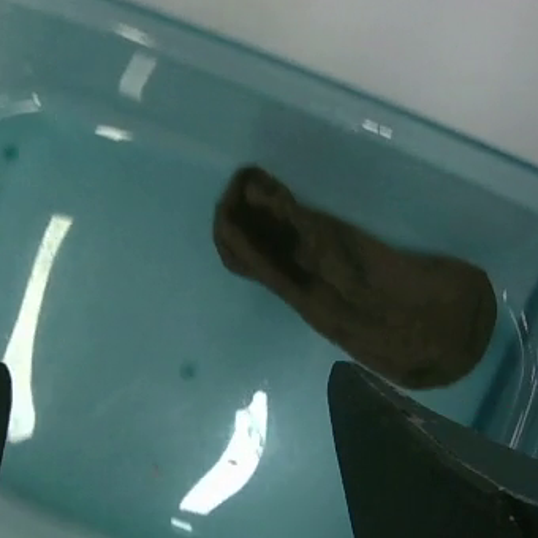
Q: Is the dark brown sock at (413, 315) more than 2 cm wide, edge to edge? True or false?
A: True
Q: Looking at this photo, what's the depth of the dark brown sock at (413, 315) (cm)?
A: 25.7
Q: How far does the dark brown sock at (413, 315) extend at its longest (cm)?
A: 12.4
